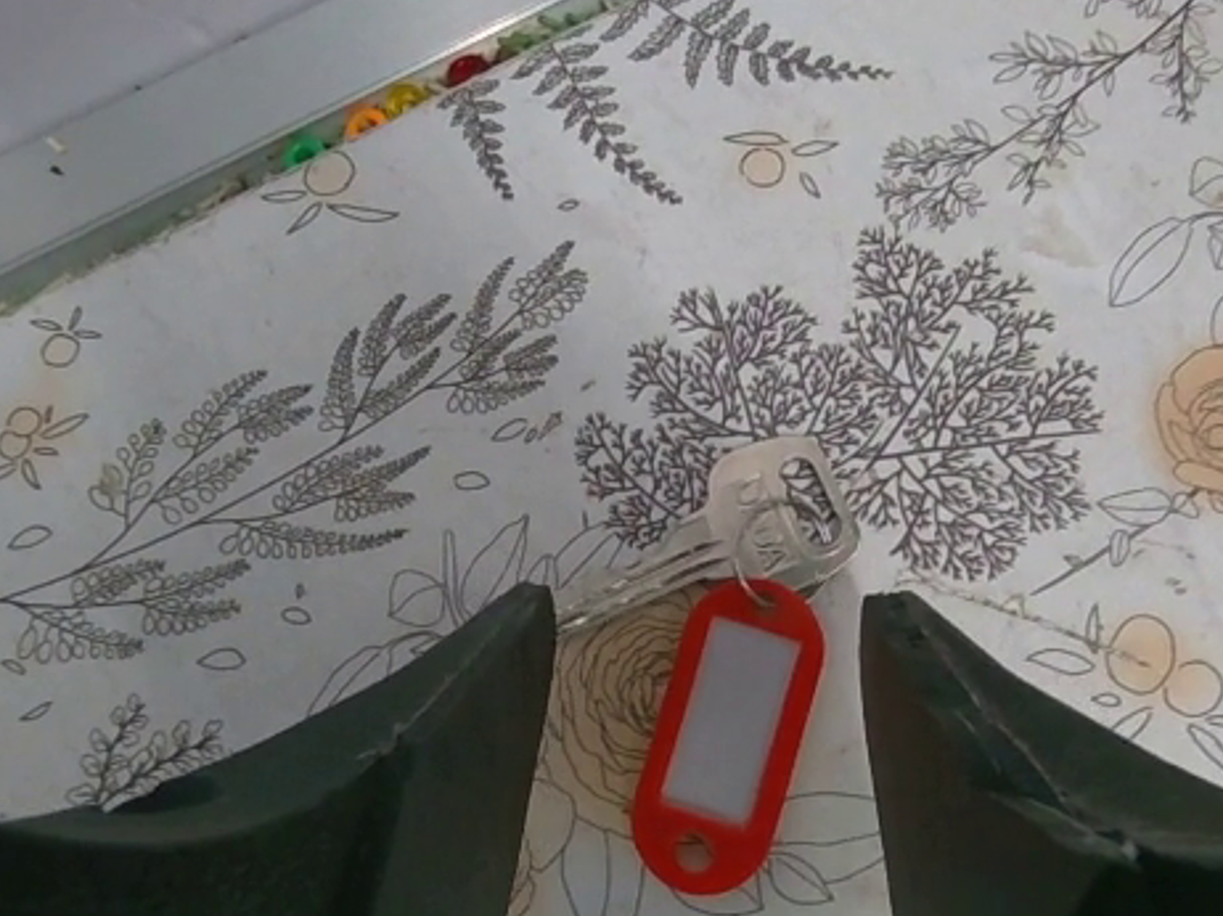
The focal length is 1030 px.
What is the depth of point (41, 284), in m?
0.175
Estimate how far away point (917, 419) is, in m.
0.170
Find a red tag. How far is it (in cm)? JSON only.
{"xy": [753, 647], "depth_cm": 15.9}
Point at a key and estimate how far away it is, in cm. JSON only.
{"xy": [747, 533], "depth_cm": 16.4}
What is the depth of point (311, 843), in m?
0.061
